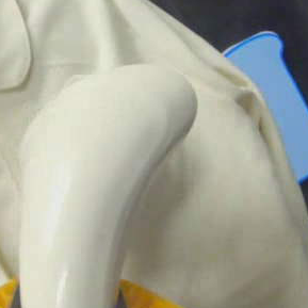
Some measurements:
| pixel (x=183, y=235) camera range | 0.208 m |
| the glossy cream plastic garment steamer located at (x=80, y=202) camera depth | 0.106 m |
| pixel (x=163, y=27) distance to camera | 0.236 m |
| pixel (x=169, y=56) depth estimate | 0.229 m |
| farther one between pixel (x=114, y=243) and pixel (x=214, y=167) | Pixel (x=214, y=167) |
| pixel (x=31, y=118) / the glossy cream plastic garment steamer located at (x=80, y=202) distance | 0.125 m |
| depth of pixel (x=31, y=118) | 0.210 m |
